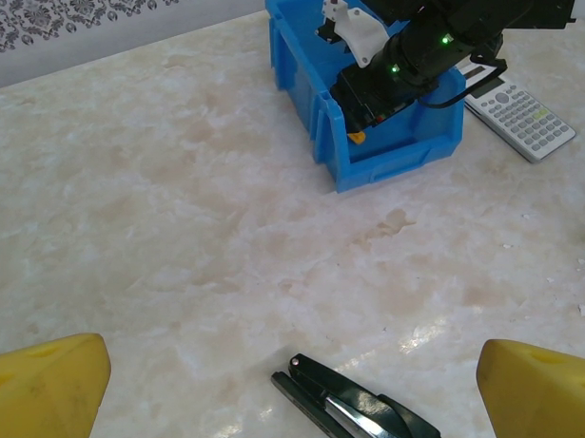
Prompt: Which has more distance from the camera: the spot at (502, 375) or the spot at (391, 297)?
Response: spot at (391, 297)

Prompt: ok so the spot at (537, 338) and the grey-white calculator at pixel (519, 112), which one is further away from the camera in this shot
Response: grey-white calculator at pixel (519, 112)

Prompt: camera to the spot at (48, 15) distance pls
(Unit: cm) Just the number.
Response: 50.3

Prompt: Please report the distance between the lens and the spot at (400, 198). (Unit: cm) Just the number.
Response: 45.5

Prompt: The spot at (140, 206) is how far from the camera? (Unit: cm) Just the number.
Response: 44.6

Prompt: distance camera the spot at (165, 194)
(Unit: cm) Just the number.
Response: 45.4

